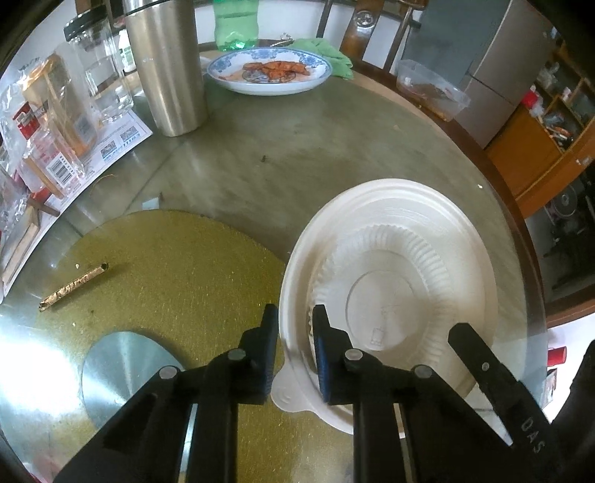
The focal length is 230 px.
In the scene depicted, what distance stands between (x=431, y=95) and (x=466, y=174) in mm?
199

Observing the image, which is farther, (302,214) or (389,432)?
(302,214)

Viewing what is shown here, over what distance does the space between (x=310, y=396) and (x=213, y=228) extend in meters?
0.131

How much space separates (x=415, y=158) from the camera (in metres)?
0.242

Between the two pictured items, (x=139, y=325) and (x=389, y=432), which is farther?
(x=139, y=325)

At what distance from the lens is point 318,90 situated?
0.876ft

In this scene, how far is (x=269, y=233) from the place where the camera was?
172 millimetres

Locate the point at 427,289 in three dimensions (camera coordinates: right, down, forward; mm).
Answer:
(97, 29, 147)

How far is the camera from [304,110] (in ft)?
0.791

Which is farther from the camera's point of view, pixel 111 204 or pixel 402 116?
pixel 402 116

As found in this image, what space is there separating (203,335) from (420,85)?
1.712ft

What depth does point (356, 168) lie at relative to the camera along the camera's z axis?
21.4 cm

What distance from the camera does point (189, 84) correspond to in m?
0.156

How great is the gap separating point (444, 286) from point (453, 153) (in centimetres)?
25.5

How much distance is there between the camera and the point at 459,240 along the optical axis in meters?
0.127

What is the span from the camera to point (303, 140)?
218 mm

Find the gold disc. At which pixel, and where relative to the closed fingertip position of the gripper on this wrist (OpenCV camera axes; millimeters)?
[167,268], offset (-92, -22, 17)

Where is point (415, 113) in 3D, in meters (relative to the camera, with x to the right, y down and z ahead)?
(0.204, -0.232, 0.296)
